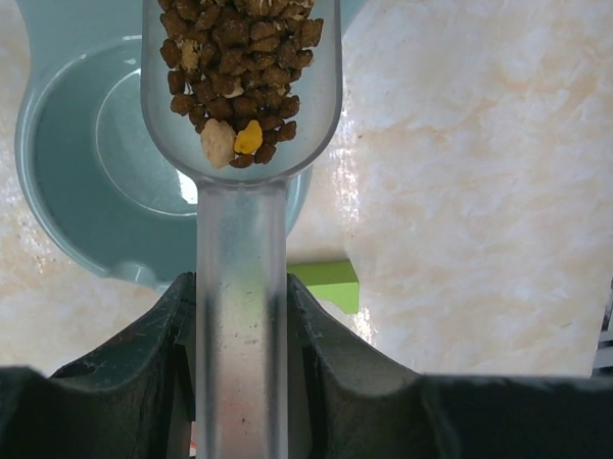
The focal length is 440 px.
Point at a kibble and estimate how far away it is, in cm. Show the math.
Location: (242, 30)
Endpoints: (170, 68), (303, 68)
Apparent span = 303 - 170 = 133 px
True span ≈ 3.4 cm
Distance = focal length * true span / apparent span = 440 * 3.4 / 133 = 11.2 cm
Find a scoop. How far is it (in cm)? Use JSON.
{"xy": [242, 423], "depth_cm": 11.1}
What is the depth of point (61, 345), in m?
0.320
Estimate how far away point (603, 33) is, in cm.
23.4
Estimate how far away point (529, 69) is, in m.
0.241
